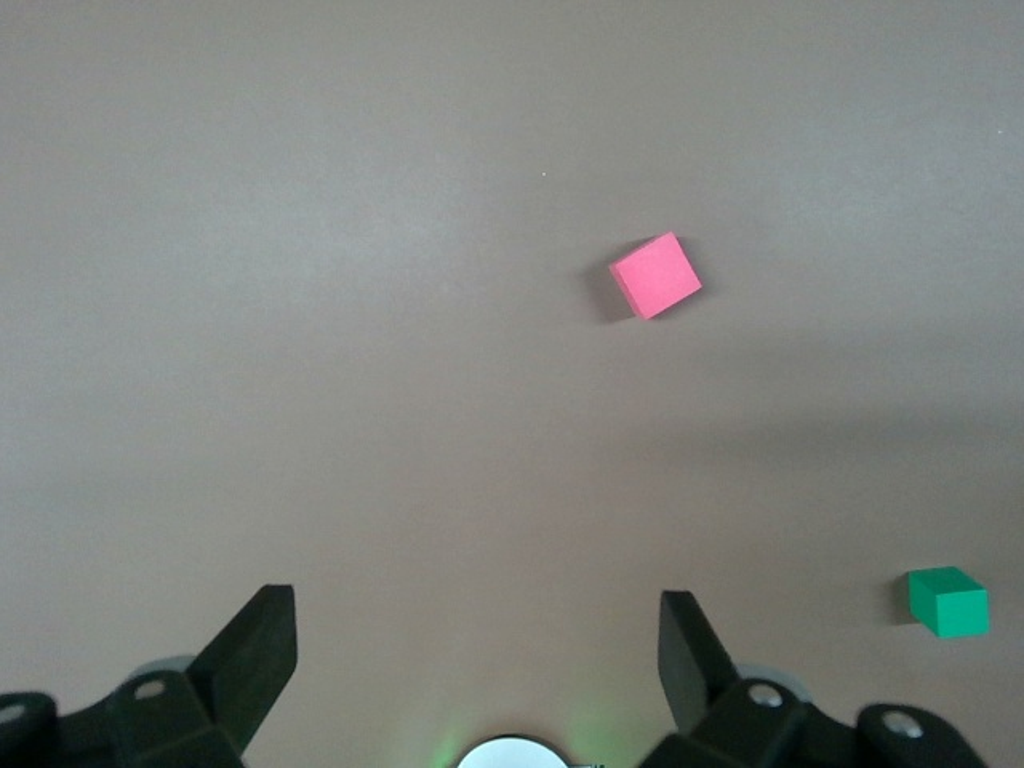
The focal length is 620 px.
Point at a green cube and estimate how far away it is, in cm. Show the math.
Position in the image: (948, 599)
Opposite edges: (945, 568), (952, 635)
Size in the image = √((952 - 945)² + (635 - 568)²) = 67 px
Real size ≈ 6.7 cm
Depth = focal length · real size / size in the image = 620 · 6.7 / 67 = 62.0 cm
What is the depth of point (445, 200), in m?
0.622
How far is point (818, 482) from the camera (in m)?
0.653
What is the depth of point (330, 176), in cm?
62.3
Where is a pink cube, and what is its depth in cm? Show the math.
Position in the image: (656, 276)
Opposite edges: (625, 293), (685, 259)
Size in the image = √((685 - 625)² + (293 - 259)²) = 69 px
Real size ≈ 6.2 cm
Depth = focal length · real size / size in the image = 620 · 6.2 / 69 = 55.7 cm
